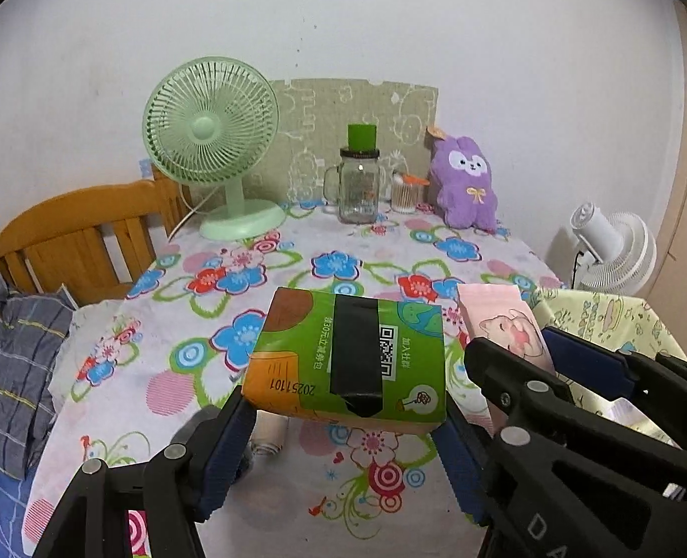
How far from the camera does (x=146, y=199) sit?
594 mm

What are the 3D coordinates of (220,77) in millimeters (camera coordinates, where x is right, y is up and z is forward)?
(-171, 292, 343)

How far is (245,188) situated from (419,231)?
0.397 m

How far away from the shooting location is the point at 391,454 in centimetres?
21.2

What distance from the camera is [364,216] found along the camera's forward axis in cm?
56.6

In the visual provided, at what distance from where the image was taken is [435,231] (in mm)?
565

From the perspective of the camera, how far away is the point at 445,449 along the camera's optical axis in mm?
83

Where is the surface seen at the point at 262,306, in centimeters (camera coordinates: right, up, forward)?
(-9.9, -3.3, 36.7)

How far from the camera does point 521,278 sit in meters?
0.437

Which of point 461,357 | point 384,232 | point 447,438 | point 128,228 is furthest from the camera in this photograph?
point 128,228

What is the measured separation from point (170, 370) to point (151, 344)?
2.19 inches

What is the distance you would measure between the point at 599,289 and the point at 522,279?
1.403 ft

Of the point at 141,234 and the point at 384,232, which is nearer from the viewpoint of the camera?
the point at 384,232

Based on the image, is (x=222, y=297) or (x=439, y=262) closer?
(x=222, y=297)

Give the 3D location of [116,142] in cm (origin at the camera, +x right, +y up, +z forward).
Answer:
(-53.7, 34.7, 53.4)

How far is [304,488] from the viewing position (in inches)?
7.36

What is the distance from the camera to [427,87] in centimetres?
56.3

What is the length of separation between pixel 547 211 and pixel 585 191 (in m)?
0.170

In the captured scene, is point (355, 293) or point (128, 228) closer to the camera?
point (355, 293)

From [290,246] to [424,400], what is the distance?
1.416ft

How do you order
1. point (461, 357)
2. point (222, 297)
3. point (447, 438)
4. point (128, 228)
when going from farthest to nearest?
point (128, 228) > point (222, 297) > point (461, 357) > point (447, 438)

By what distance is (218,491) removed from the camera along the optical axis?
65 mm

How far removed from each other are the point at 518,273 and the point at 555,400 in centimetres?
45.6
